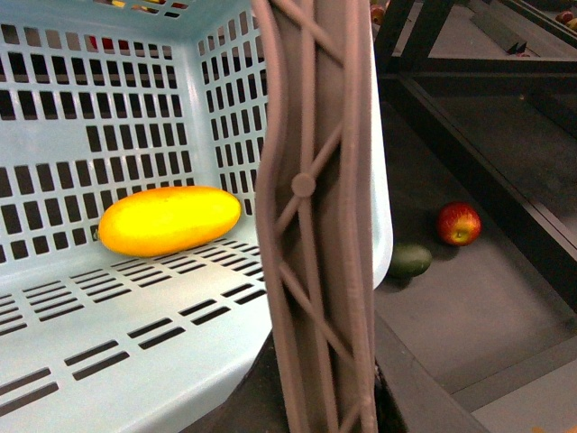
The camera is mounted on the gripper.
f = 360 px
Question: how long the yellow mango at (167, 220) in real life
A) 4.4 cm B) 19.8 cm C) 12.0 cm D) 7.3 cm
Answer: C

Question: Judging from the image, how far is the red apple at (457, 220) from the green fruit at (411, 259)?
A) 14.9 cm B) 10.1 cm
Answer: A

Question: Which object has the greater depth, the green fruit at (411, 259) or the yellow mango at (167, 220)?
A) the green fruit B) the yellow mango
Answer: A

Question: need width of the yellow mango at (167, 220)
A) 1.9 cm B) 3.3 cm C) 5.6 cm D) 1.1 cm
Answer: C

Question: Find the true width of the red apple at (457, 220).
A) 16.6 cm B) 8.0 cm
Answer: B

